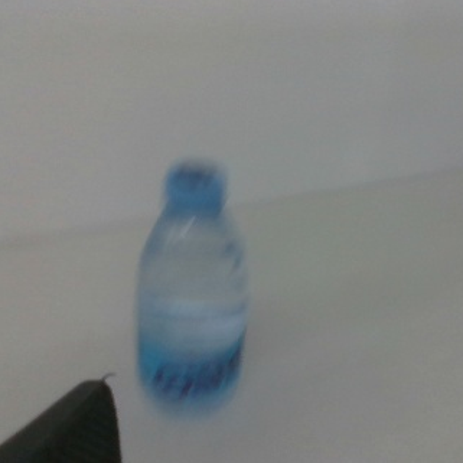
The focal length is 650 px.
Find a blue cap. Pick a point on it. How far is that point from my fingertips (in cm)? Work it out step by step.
Where the fingertips would meet: pixel (316, 426), depth ≈ 11.9 cm
Blue cap: pixel (196, 181), depth ≈ 33.6 cm
Forward = object depth - fingertip depth = 33.6 - 11.9 = 21.7 cm
Right of the fingertips ≈ -5.4 cm
Down from the fingertips ≈ -7.0 cm
Straight-line distance = √(forward² + right² + down²) = √(21.7² + (-5.4)² + (-7.0)²) = 23.4 cm
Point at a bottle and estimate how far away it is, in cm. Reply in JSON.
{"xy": [193, 296], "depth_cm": 36.0}
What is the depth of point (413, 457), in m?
0.413
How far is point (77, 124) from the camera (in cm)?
52.6
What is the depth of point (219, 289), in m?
0.371
